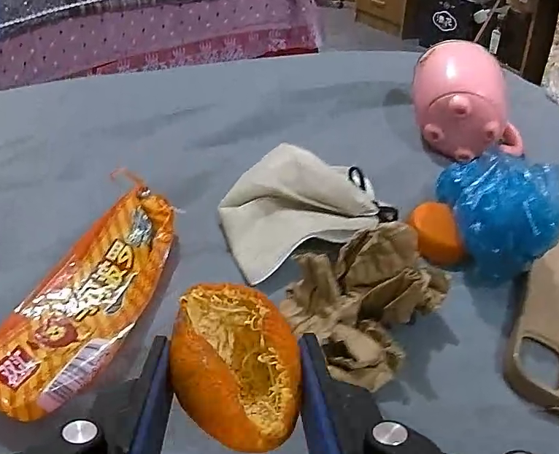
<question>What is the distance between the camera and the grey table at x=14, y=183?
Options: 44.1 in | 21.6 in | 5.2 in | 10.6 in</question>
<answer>10.6 in</answer>
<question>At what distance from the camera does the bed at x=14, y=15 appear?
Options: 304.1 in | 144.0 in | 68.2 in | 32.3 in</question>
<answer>32.3 in</answer>
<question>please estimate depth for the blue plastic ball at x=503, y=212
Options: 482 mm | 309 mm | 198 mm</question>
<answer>198 mm</answer>
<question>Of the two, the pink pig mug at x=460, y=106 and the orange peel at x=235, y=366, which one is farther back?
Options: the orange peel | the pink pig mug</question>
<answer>the pink pig mug</answer>
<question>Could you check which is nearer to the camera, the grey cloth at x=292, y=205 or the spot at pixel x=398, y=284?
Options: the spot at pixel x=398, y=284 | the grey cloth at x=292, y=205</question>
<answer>the spot at pixel x=398, y=284</answer>
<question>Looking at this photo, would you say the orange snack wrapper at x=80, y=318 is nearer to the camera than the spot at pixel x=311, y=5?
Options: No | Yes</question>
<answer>Yes</answer>
